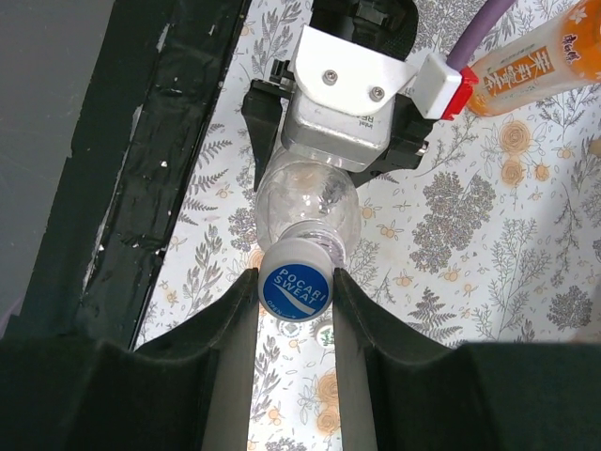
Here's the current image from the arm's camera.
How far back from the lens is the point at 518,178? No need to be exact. I'd estimate 17 in.
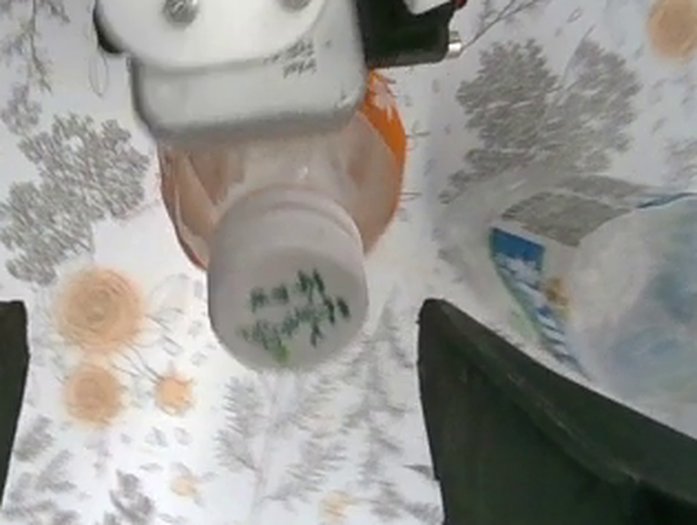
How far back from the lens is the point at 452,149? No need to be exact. I'd estimate 17 in.
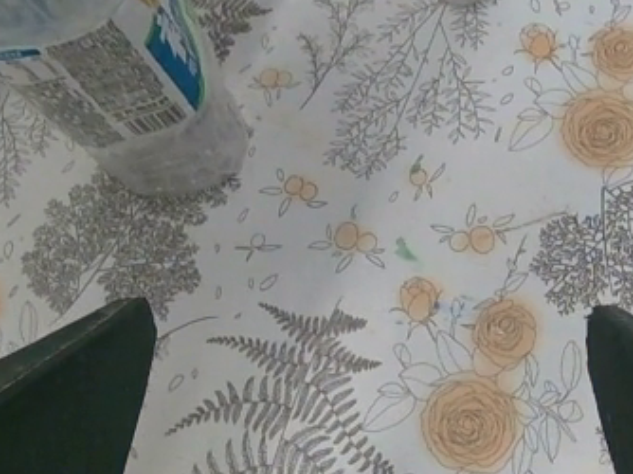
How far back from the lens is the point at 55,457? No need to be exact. I'd estimate 4 in.
